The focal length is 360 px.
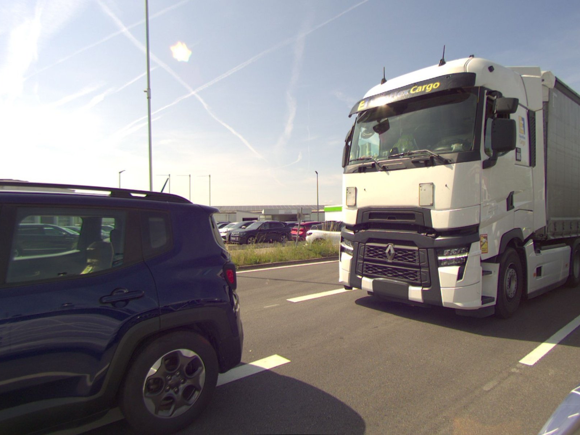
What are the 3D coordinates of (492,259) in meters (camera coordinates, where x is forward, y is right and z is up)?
(5.04, 2.86, -0.57)

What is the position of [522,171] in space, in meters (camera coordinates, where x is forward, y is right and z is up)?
(5.46, 3.56, 0.68)

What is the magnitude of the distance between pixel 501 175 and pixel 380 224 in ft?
5.94

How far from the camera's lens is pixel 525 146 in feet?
18.4

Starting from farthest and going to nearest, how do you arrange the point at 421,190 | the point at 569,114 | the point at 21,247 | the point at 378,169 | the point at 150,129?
the point at 150,129
the point at 569,114
the point at 378,169
the point at 421,190
the point at 21,247

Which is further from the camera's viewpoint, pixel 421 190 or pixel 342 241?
pixel 342 241

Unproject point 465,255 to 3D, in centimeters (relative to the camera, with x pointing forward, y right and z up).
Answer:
(474, 233, -49)

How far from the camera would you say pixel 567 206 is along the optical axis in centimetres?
694

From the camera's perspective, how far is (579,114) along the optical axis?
24.4ft

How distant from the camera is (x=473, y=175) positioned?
465 centimetres

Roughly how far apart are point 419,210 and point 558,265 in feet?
11.6

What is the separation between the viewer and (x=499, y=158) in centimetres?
493

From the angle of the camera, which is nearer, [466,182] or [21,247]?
[21,247]

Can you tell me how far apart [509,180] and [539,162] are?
0.99m

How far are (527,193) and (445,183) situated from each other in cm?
189

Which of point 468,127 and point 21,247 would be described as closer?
point 21,247

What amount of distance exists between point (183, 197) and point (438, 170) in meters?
3.52

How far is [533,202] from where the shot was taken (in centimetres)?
580

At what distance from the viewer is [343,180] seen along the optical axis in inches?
245

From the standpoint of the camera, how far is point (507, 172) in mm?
5126

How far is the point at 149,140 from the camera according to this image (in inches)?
394

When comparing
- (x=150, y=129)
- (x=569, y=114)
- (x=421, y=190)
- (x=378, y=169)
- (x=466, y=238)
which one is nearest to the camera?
(x=466, y=238)

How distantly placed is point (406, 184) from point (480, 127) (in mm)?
1543
